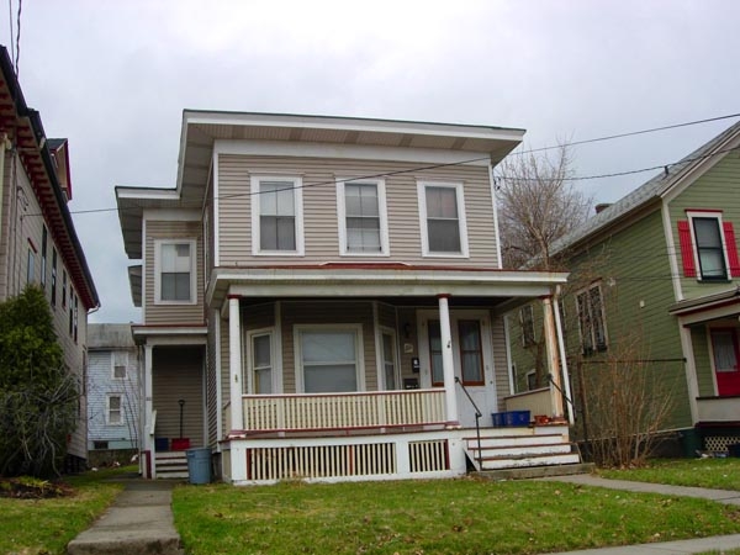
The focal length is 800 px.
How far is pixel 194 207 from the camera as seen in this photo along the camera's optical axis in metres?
19.7

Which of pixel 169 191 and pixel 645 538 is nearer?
pixel 645 538

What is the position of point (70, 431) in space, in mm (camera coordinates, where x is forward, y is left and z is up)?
(12680, 4717, -2421)

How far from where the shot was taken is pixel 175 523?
8516 mm

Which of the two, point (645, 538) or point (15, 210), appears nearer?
point (645, 538)

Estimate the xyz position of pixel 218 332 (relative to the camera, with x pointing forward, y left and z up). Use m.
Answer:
(15.80, 2.97, -1.08)

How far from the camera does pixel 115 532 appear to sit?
798 centimetres

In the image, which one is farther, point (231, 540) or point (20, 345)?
point (20, 345)

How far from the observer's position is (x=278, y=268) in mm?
13750

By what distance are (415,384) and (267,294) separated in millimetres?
4052

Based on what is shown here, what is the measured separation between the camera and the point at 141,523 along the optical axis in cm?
870

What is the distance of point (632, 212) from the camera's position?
20.4m

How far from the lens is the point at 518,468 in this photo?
1320 cm

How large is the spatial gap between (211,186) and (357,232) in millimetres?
3274

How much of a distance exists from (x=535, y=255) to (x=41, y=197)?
47.0 ft

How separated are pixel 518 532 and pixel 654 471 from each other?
5.84 meters

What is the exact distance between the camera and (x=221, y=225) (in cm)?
1591

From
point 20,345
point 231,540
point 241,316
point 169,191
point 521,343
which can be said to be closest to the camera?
point 231,540

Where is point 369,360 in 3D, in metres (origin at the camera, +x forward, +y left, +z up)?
(15.55, 0.01, -1.61)

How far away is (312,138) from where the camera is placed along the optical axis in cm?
1653

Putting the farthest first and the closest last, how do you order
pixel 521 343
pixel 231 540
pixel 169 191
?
pixel 521 343 → pixel 169 191 → pixel 231 540

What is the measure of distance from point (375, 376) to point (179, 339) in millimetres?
5536

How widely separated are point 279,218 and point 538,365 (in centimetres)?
908
